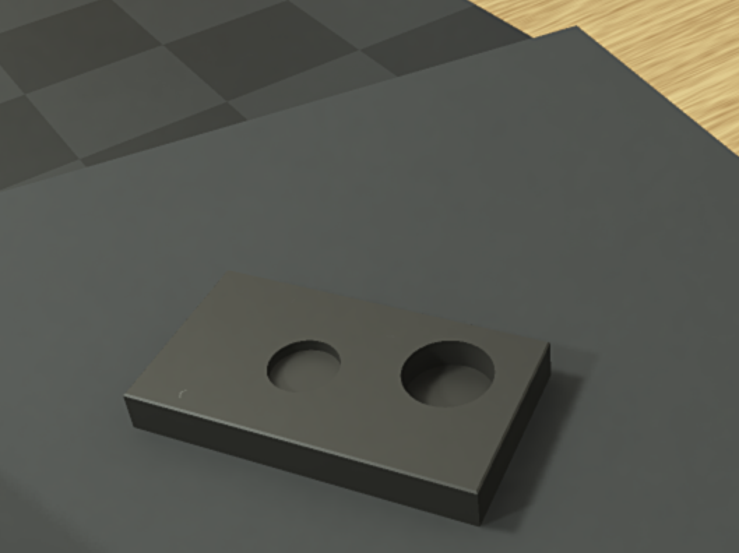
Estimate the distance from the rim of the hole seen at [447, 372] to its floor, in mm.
9
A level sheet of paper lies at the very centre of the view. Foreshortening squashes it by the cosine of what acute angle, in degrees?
51
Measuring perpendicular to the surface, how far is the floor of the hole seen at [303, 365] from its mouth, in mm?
4
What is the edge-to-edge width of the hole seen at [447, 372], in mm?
24
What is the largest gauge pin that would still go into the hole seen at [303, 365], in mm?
19
